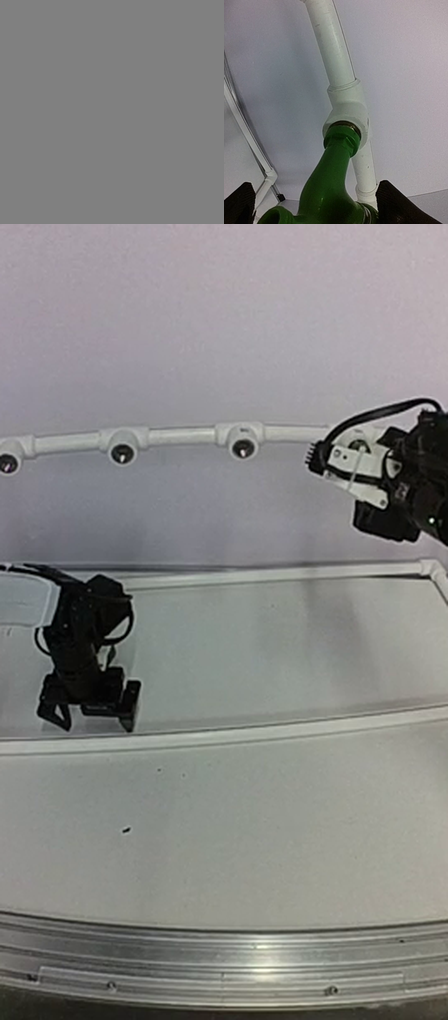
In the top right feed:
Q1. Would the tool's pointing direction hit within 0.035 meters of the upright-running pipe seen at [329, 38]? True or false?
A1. false

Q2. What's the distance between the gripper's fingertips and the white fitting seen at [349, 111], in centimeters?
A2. 7.4 centimeters

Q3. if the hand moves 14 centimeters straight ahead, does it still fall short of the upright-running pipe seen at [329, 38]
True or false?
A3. false

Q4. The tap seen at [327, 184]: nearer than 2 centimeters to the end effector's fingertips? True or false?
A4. true

